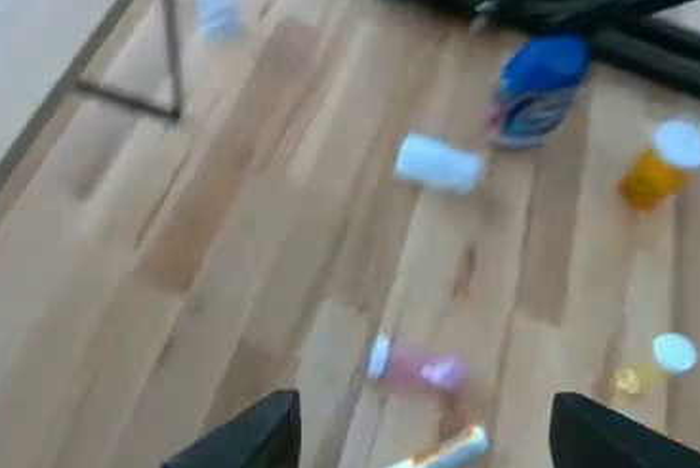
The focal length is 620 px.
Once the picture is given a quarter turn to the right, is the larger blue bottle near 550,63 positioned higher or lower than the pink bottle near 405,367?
Lower
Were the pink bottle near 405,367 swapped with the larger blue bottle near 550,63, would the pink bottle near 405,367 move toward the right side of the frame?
Yes
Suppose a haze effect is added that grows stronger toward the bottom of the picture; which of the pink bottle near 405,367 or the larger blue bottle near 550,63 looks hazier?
The pink bottle
